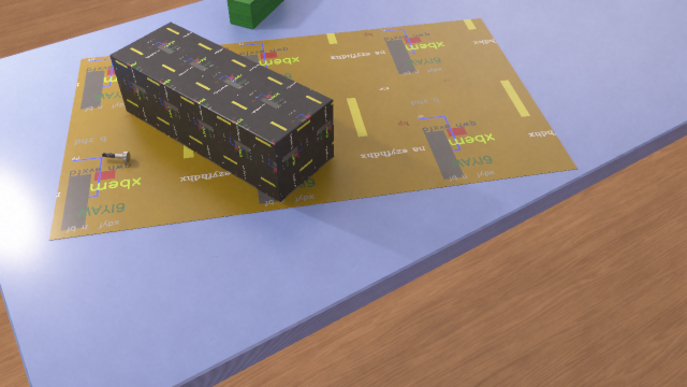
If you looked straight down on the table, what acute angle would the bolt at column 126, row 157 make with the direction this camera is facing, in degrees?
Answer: 83
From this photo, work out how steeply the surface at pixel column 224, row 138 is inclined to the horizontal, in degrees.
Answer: 90
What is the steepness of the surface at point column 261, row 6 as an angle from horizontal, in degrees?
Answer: 90
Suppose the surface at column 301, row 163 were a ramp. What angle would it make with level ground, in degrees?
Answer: 90
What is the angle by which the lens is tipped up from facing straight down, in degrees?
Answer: 45
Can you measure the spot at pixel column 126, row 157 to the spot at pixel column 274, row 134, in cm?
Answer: 19.3
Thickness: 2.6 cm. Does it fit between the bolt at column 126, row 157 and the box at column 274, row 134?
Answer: Yes
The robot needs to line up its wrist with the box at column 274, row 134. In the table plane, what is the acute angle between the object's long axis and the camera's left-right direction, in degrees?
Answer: 38
